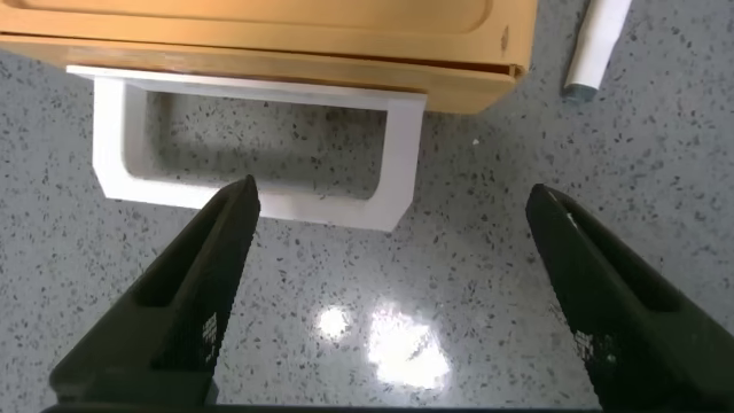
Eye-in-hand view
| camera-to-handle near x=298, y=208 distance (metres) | 0.160 |
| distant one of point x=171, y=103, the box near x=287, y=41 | point x=171, y=103 |
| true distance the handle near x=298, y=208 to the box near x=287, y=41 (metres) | 0.067 |
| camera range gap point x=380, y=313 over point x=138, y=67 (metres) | 0.054 |
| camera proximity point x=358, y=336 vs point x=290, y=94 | point x=290, y=94 |
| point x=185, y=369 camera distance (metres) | 0.074 |
